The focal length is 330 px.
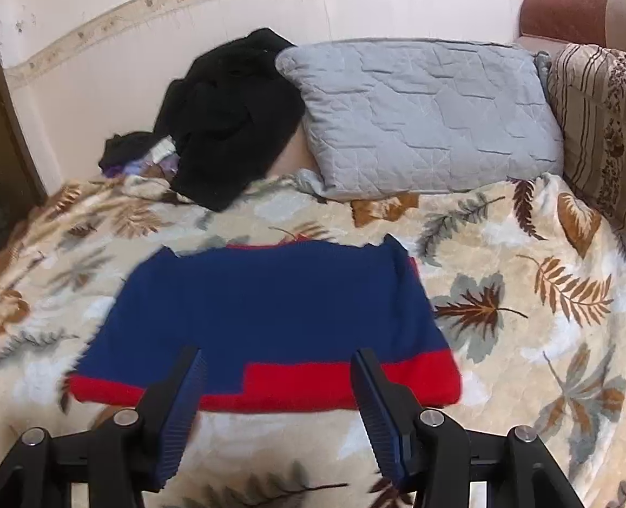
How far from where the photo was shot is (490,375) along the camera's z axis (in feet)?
0.947

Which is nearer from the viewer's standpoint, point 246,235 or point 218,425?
point 218,425

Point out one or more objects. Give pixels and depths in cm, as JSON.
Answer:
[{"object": "grey quilted pillow", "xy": [421, 111], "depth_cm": 55.9}]

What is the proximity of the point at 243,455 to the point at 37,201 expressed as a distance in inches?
53.90

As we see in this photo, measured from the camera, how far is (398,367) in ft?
0.947

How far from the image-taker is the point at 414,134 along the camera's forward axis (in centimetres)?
54.9

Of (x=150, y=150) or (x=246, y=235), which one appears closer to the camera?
(x=246, y=235)

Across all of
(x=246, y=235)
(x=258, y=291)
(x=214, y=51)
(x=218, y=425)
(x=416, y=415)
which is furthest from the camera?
(x=214, y=51)

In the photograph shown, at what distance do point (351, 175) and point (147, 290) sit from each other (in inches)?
14.56

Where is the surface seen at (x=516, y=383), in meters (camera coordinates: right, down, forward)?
(0.211, 0.127, 0.273)

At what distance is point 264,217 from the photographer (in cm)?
58.4

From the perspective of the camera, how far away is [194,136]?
0.672 metres

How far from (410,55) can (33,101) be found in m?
1.374

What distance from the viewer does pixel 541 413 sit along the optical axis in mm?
238

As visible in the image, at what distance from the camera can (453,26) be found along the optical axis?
750 millimetres

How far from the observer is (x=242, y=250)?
47.5cm

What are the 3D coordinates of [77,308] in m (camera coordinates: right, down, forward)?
(-0.355, 0.082, 0.407)

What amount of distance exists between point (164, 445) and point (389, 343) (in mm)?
276
